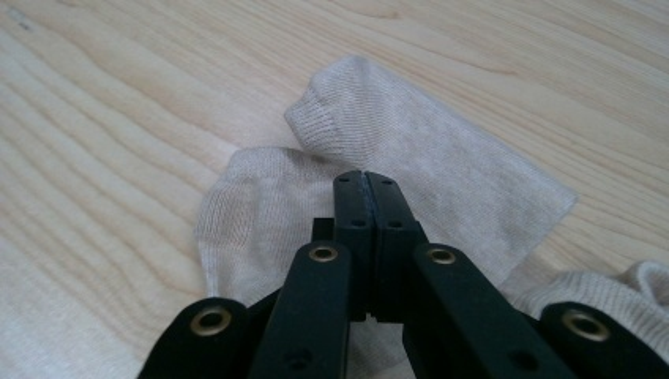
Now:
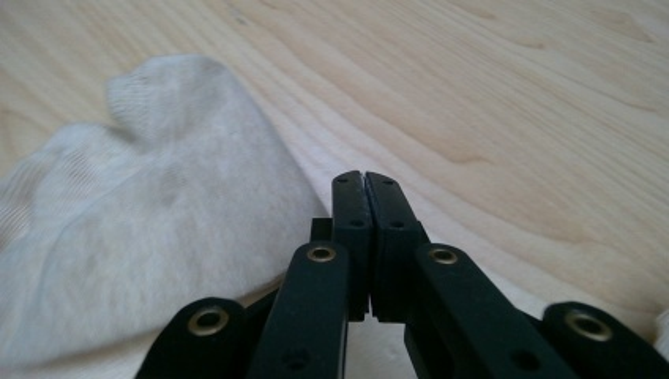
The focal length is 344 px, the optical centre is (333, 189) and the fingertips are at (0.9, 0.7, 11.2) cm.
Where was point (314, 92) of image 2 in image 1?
[112, 104]
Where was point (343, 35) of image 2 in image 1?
[157, 30]
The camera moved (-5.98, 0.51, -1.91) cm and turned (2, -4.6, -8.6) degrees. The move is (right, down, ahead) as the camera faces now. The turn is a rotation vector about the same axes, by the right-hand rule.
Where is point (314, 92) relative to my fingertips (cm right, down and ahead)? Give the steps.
Match in image 1: (112, 104)
Lens distortion: small
Corrected for the turn = (112, 104) rotated by (-2, 4.6, 8.6) degrees = (164, 92)
Disparity in x = 164 - 314 = -150 px
Pixels from centre = 164 - 333 = -169 px
Depth = (focal length · move right - pixels from centre · move ahead) / disparity = (344 · (-5.98) - (-169) · (-1.91)) / (-150) = (-2057.12 - 322.79) / (-150) = -2379.91 / (-150) = 15.9 cm
Right of the camera = (x - centre x) · depth / focal length = (314 - 333) · 15.9 / 344 = -0.9 cm
Down from the camera = (y - centre y) · depth / focal length = (92 - 189) · 15.9 / 344 = -4.5 cm
Offset = (right, down, depth) - fingertips = (-0.9, -4.5, 15.9) - (0.9, 0.7, 11.2) = (-1.8, -5.2, 4.7) cm
Between the fingers? no
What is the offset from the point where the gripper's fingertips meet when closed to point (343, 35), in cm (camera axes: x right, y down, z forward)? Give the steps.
Match in image 1: (157, 30)
Lens distortion: small
Corrected for the turn = (157, 30) rotated by (-2, 4.6, 8.6) degrees = (216, 28)
Disparity in x = 216 - 343 = -127 px
Pixels from centre = 216 - 333 = -117 px
Depth = (focal length · move right - pixels from centre · move ahead) / disparity = (344 · (-5.98) - (-117) · (-1.91)) / (-127) = (-2057.12 - 223.47) / (-127) = -2280.59 / (-127) = 18.0 cm
Right of the camera = (x - centre x) · depth / focal length = (343 - 333) · 18.0 / 344 = 0.5 cm
Down from the camera = (y - centre y) · depth / focal length = (35 - 189) · 18.0 / 344 = -8.1 cm
Offset = (right, down, depth) - fingertips = (0.5, -8.1, 18.0) - (0.9, 0.7, 11.2) = (-0.4, -8.8, 6.8) cm
Between the fingers? no
